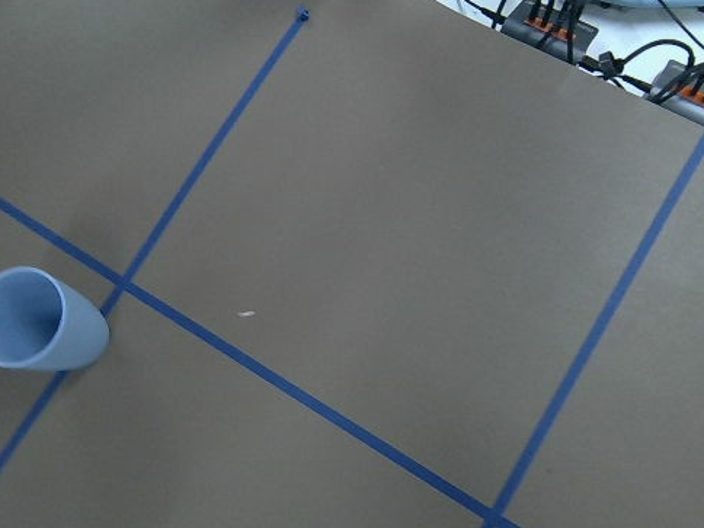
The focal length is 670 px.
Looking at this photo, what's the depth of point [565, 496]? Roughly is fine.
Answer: 54 cm
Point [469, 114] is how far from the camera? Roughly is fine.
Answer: 65 cm
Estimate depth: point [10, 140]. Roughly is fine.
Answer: 70 cm
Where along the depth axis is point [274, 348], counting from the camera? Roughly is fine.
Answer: 60 cm
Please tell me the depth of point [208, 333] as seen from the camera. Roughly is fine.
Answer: 62 cm
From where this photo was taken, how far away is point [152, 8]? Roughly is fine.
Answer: 72 cm
